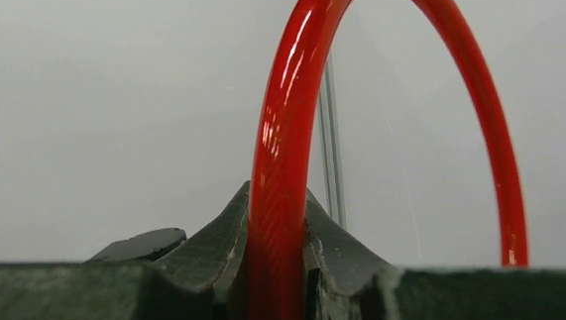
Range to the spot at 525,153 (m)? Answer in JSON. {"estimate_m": 0.586}
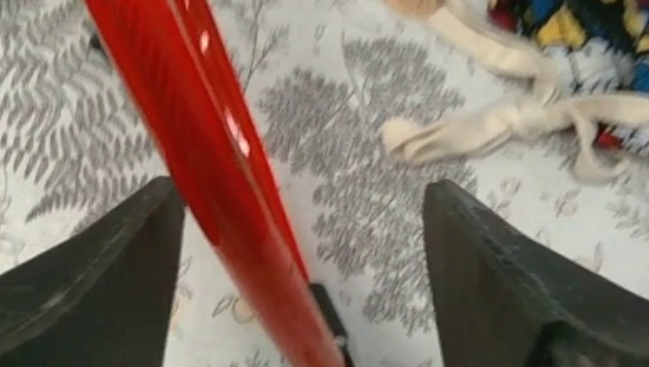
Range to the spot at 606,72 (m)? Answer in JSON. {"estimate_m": 0.313}
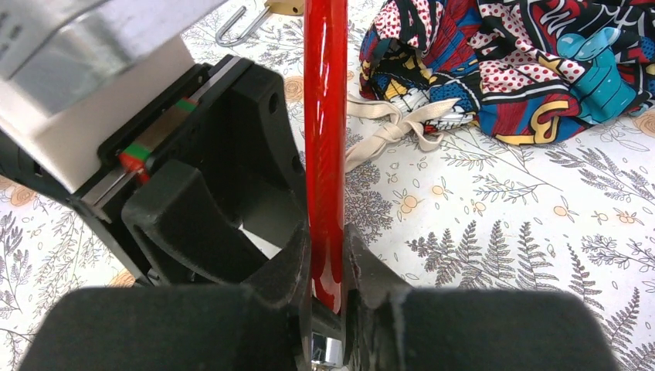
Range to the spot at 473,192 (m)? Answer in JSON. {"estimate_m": 0.261}
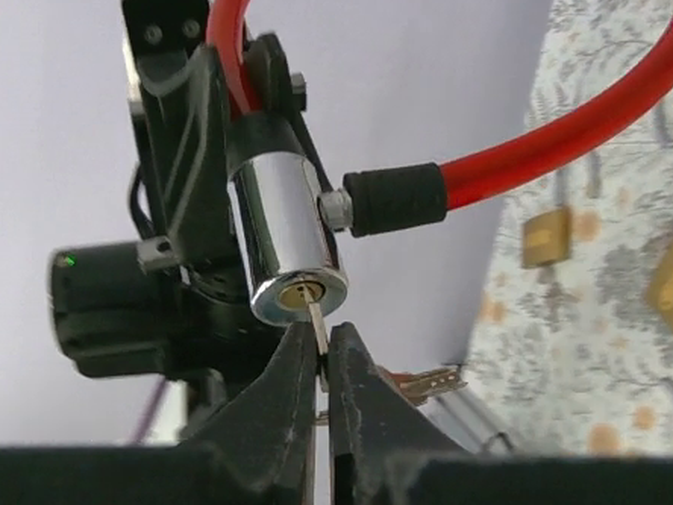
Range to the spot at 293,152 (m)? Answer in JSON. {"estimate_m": 0.171}
